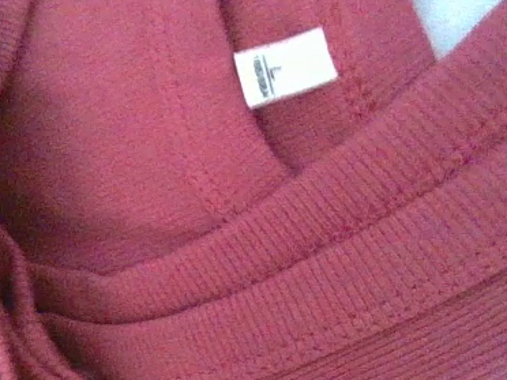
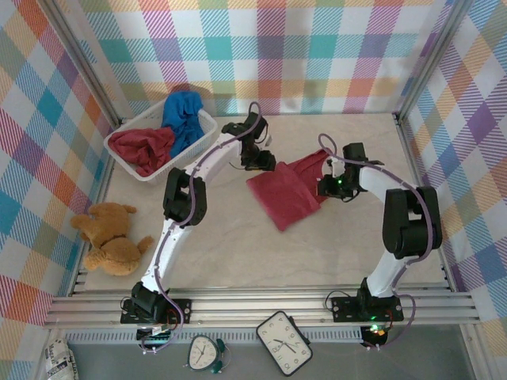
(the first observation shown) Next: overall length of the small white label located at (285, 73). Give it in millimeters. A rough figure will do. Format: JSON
{"answer_mm": 19}
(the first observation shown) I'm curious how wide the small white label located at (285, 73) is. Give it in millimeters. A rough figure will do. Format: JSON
{"answer_mm": 12}
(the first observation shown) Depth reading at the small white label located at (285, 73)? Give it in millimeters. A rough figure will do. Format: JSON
{"answer_mm": 113}
